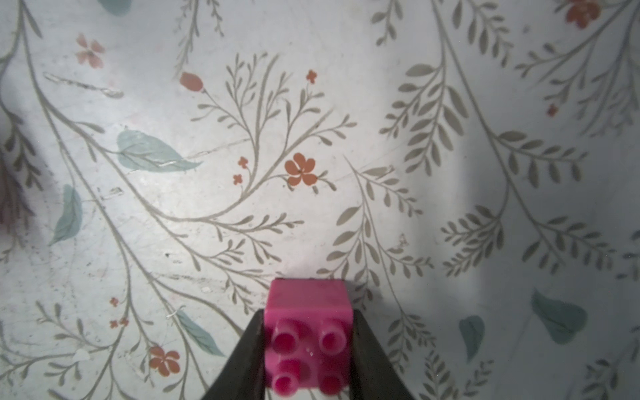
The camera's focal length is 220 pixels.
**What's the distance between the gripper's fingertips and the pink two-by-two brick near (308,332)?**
0.6 inches.

